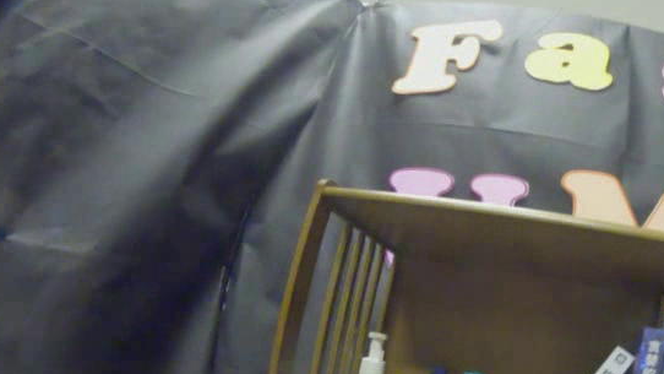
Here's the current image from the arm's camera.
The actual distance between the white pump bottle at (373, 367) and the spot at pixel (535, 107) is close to 77.4 cm.
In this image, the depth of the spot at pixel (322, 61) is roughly 118.7 cm.
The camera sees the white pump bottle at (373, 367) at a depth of 62.2 cm.
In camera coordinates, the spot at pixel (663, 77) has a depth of 80.4 cm.
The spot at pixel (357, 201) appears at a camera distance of 53.6 cm.
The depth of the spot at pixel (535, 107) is 89.0 cm.
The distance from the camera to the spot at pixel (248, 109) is 94.9 cm.
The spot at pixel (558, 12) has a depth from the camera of 109.6 cm.
